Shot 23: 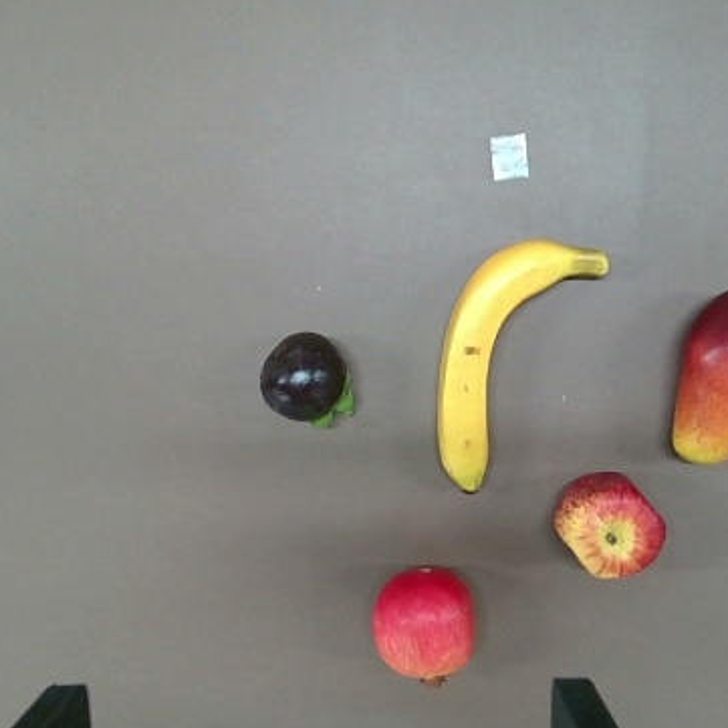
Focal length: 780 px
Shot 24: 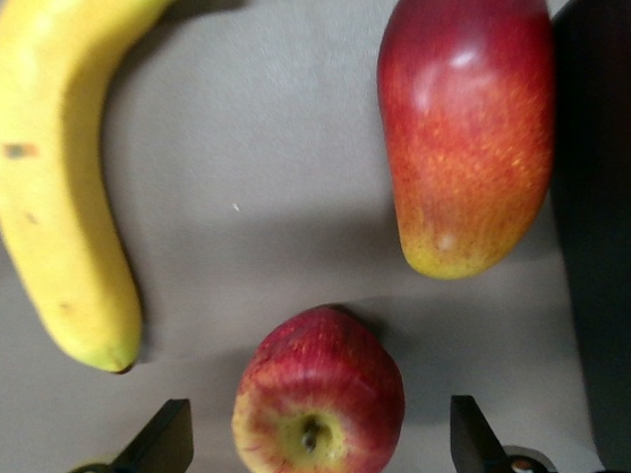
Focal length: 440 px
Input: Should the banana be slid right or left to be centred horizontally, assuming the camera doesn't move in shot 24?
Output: Right
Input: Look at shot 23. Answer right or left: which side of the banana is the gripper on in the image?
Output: Left
